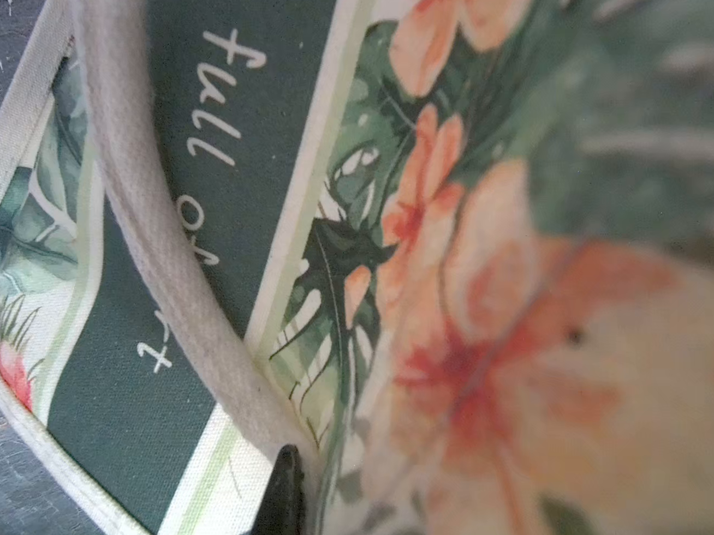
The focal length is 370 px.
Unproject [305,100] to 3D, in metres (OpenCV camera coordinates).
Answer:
(-0.015, -0.045, 0.104)

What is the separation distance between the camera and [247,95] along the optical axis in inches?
4.25

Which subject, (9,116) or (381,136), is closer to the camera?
(381,136)

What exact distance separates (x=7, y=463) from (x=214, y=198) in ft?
0.88

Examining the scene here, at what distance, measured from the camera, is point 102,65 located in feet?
0.37

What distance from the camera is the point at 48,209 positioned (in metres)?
0.15

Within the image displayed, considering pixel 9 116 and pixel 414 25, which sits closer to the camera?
pixel 414 25

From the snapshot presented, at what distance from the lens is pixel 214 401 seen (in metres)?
0.13

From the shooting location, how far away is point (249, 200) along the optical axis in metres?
0.11

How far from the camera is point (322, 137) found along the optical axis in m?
0.10

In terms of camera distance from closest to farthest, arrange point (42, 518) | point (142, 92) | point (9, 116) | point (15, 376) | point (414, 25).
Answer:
point (414, 25), point (142, 92), point (15, 376), point (9, 116), point (42, 518)

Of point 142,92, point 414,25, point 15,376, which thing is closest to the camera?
point 414,25

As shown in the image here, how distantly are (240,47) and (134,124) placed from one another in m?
0.04

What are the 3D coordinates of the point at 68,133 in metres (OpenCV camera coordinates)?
(-0.130, -0.057, 0.152)

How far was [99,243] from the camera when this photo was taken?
0.14m

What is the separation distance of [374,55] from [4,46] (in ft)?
0.78

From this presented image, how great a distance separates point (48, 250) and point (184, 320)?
9.1cm

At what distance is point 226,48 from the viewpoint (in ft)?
0.35

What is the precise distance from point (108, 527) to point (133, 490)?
1.7 centimetres

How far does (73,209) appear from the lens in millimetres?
146

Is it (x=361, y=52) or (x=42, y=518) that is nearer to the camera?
(x=361, y=52)

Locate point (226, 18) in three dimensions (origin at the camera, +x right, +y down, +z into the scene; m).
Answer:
(-0.039, -0.069, 0.105)

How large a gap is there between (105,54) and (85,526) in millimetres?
309
